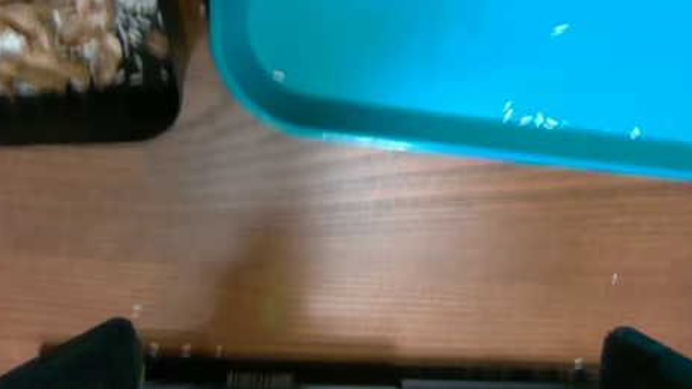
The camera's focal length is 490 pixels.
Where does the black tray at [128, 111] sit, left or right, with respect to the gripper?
left
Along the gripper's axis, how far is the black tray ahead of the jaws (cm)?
14.9 cm
